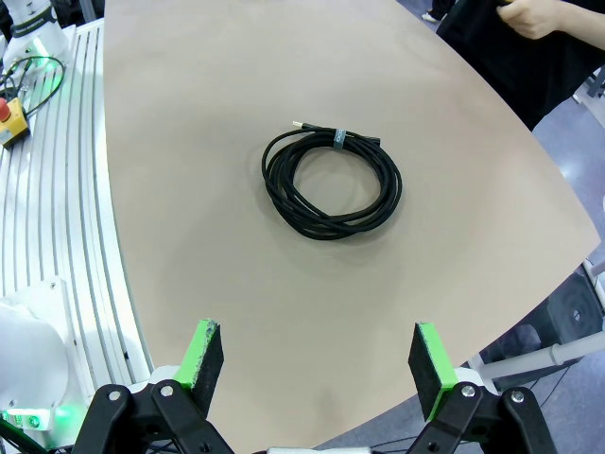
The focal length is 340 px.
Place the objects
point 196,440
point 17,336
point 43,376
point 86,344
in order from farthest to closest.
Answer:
point 86,344, point 43,376, point 17,336, point 196,440

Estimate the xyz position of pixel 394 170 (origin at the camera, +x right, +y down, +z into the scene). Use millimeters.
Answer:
(98, -68, 353)

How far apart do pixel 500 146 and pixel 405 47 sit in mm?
238

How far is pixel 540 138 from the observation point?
5.963 ft

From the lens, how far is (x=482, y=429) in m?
0.08

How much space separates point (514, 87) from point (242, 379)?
674 mm

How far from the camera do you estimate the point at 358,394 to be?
0.886ft

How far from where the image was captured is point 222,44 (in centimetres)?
46.4

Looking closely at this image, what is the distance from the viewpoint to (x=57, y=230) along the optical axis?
457 millimetres

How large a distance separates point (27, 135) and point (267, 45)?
548 mm

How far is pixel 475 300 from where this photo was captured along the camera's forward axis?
319 mm

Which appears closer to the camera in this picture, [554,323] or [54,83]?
[54,83]

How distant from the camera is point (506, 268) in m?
0.34

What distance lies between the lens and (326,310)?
30.1 centimetres

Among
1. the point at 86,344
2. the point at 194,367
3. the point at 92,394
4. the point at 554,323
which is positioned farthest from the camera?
the point at 554,323

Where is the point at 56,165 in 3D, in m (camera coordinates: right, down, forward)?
(-0.463, -0.130, 0.511)

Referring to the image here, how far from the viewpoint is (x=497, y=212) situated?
0.37m

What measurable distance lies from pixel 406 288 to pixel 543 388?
135.8 cm

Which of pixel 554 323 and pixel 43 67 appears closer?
pixel 43 67

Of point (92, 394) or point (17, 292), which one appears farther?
point (17, 292)

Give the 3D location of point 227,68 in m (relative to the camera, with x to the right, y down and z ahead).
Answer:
(-0.108, -0.235, 0.437)

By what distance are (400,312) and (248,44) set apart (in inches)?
17.24

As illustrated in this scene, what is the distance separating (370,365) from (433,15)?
3053mm
